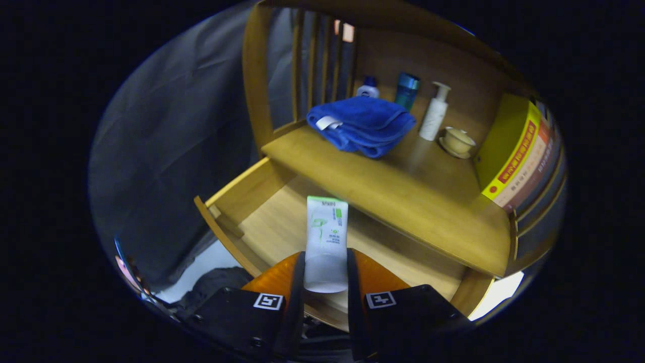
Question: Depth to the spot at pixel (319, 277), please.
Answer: ~0.105 meters

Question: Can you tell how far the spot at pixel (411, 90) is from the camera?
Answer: ~0.315 meters

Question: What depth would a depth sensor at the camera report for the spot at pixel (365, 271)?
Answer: ~0.098 meters

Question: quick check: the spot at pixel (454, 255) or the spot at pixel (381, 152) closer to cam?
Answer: The spot at pixel (454, 255)

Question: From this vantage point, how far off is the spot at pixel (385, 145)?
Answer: ~0.270 meters

